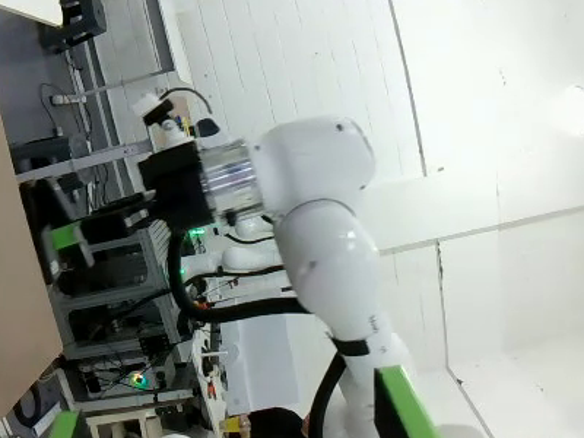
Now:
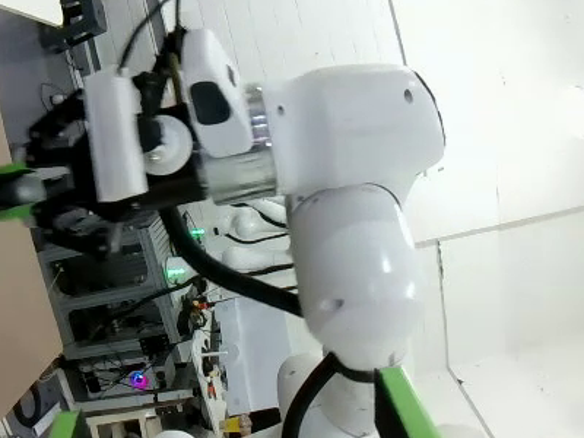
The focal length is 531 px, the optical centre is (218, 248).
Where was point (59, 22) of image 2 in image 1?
[58, 22]
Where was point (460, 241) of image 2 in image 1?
[460, 241]
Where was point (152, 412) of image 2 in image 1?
[152, 412]
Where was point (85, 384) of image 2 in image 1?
[85, 384]
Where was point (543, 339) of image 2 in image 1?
[543, 339]
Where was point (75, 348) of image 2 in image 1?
[75, 348]
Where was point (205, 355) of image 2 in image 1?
[205, 355]
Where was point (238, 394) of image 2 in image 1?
[238, 395]
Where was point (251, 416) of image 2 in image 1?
[250, 416]
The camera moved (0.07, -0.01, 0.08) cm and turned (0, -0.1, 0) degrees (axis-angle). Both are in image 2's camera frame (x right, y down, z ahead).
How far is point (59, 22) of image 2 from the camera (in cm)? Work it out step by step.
Same point in image 1: (58, 22)
Lens distortion: too large to triangulate
Depth ≈ 132.8 cm
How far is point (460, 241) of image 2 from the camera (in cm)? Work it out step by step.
Same point in image 1: (460, 241)
Lens distortion: too large to triangulate
Depth ≈ 421.2 cm
